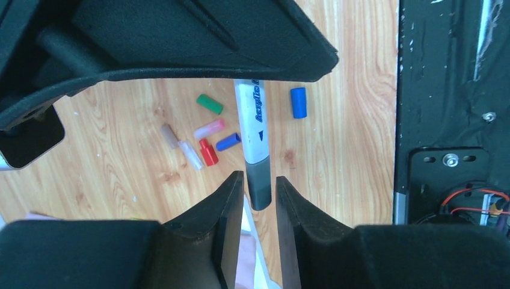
* **the green cap at (x=210, y=103) from gripper fingertips:** 7 inches.
* **Euclidean distance to the pen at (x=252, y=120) from fingertips:** 2 inches.
* **the red cap at (x=208, y=152) separation from fingertips:** 7 inches.
* **camera-to-dark grey cap at (x=260, y=191) distance:** 5 inches.
